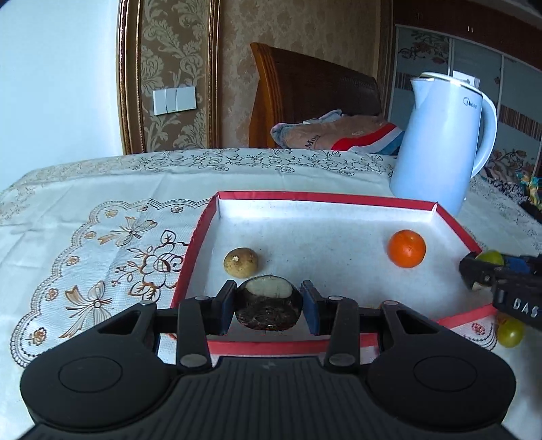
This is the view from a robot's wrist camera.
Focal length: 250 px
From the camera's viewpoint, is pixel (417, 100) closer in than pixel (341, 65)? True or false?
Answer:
True.
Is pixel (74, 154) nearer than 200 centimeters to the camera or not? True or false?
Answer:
True.
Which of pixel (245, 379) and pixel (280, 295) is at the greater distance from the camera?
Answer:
pixel (280, 295)
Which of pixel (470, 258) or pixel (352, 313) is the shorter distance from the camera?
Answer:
pixel (352, 313)
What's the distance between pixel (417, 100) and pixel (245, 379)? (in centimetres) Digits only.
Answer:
43.7
